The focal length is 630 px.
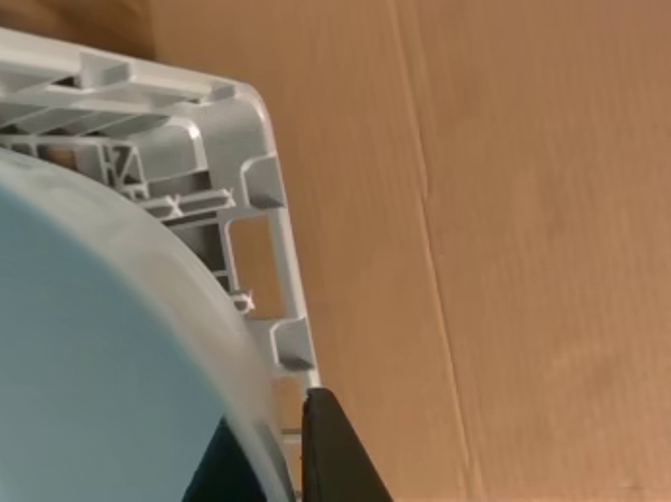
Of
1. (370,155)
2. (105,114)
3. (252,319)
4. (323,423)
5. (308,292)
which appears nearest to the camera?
(323,423)

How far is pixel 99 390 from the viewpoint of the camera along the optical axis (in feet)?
0.400

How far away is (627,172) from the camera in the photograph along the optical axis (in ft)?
1.194

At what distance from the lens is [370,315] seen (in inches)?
16.76

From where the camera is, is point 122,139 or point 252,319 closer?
point 122,139

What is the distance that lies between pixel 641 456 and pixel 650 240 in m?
0.131

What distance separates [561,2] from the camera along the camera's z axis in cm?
35.8

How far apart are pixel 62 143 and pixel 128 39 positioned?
0.432 feet

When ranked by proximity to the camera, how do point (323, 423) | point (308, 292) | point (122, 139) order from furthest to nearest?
1. point (308, 292)
2. point (122, 139)
3. point (323, 423)

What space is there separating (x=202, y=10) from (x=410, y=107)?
6.40 inches

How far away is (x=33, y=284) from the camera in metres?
0.121

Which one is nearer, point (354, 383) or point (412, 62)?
point (412, 62)

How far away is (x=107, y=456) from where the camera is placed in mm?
124

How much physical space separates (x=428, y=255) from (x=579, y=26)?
0.526 ft

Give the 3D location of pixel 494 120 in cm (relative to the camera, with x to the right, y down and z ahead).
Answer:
(9.4, -7.9, 37.9)

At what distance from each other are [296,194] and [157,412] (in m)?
0.315

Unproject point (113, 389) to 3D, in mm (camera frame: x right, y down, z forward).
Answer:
(-43, 27, 121)

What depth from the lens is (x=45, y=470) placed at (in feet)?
0.424

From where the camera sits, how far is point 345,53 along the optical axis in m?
0.398

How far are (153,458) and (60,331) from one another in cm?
3.1

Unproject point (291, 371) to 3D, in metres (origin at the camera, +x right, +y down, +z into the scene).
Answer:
(-0.027, 0.070, 0.369)

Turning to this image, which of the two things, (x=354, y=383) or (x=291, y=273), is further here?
(x=354, y=383)

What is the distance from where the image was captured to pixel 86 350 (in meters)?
0.121
